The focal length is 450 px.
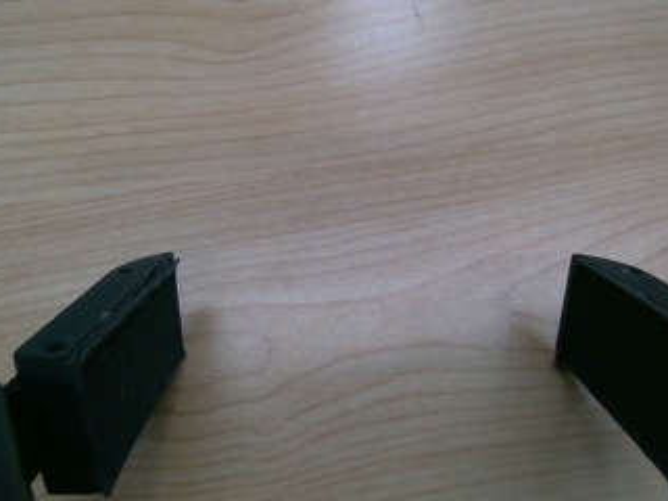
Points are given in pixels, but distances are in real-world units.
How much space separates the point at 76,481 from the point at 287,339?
0.049 metres

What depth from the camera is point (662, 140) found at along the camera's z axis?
0.128 m

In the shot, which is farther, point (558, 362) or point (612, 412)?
point (558, 362)

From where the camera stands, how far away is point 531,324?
0.105 meters

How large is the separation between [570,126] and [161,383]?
0.411 feet

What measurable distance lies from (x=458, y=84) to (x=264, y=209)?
71 mm

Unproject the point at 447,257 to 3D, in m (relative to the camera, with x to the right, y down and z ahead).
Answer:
(0.028, 0.002, 0.112)

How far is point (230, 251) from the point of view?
4.41 inches

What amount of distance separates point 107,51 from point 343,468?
138 millimetres

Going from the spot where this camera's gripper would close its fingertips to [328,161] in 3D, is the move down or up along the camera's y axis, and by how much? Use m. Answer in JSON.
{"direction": "up", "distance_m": 0.032}

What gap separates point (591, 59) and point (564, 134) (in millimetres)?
33

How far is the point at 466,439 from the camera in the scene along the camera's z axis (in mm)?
94

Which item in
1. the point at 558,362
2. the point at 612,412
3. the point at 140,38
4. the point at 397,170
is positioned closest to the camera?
the point at 612,412

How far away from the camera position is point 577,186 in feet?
0.398

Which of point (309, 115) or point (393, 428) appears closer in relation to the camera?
point (393, 428)

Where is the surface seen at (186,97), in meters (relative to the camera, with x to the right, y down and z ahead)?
(-0.043, -0.045, 0.133)

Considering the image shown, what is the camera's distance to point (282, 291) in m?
0.108

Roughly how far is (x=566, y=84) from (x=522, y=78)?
13 mm

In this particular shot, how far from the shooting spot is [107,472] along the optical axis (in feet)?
0.216

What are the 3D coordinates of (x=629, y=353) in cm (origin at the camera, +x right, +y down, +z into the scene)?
(4.8, 1.7, 7.4)

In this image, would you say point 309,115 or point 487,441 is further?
point 309,115

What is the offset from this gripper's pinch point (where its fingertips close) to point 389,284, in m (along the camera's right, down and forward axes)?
(0.005, 0.001, -0.005)

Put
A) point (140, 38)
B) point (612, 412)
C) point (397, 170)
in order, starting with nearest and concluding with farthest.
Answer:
point (612, 412)
point (397, 170)
point (140, 38)

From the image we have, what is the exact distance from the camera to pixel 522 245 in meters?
0.114

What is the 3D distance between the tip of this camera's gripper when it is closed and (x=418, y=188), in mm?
28

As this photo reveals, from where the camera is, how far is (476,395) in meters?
0.098

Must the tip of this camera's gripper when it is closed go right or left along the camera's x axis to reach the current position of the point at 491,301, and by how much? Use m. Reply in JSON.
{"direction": "right", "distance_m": 0.029}
